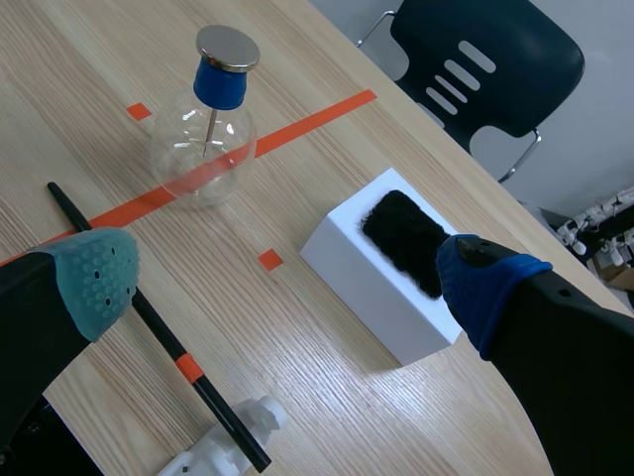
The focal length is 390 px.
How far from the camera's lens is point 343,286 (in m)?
0.38

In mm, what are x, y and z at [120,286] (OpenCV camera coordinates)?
(-55, 14, 104)

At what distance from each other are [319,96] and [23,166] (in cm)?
35.7

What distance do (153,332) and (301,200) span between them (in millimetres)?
213

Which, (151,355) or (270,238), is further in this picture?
(270,238)

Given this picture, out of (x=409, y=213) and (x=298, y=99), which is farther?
(x=298, y=99)

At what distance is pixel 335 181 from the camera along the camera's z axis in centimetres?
47.6

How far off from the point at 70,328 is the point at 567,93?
3.490ft

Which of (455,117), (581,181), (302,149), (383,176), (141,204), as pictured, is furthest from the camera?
(581,181)

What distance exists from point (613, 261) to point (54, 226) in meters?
2.19

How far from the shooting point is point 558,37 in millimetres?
876

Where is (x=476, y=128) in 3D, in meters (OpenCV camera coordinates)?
(0.429, -0.300, 1.077)

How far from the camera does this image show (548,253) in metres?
0.57

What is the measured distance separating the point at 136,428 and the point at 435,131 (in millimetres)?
550

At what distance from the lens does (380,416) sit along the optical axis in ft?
1.17

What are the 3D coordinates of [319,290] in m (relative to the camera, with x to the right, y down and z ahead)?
(-0.004, 0.055, 0.394)

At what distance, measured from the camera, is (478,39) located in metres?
0.94

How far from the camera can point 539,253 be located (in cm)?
56.5

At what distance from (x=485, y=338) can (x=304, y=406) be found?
0.895 ft

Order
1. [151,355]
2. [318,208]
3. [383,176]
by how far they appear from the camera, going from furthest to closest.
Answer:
[318,208] > [383,176] > [151,355]

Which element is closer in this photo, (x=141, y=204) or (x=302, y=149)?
(x=141, y=204)

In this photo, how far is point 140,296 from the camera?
1.010ft

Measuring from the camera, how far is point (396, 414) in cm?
36.2
